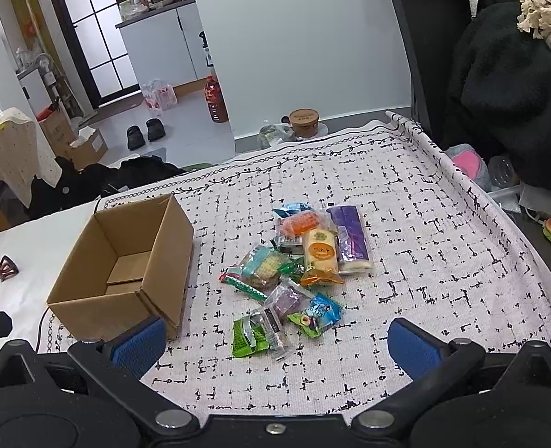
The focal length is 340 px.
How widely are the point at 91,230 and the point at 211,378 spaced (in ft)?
1.08

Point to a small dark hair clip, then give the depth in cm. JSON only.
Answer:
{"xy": [7, 267], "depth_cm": 63.0}

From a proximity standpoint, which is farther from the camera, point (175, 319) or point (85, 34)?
point (85, 34)

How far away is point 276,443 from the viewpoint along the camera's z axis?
0.165 ft

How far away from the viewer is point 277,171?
0.66m

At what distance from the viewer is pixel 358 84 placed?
1560 millimetres

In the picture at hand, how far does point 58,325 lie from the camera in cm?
46.1

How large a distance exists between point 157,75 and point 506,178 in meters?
2.72

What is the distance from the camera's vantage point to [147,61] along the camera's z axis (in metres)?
2.46

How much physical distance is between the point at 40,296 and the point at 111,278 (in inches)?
7.13

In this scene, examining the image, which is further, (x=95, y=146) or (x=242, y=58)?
(x=95, y=146)

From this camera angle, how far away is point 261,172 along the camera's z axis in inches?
26.29

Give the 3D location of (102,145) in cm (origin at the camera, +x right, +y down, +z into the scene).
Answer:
(-118.8, -55.1, 213.1)

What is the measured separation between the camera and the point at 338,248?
0.44 m

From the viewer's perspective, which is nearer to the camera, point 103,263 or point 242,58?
point 103,263

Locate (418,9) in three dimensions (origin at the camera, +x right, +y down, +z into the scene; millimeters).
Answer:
(254, -385, 492)

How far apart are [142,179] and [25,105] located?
1107 millimetres

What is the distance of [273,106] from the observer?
1.62m

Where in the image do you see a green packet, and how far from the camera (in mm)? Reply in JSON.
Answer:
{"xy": [251, 338], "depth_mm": 374}
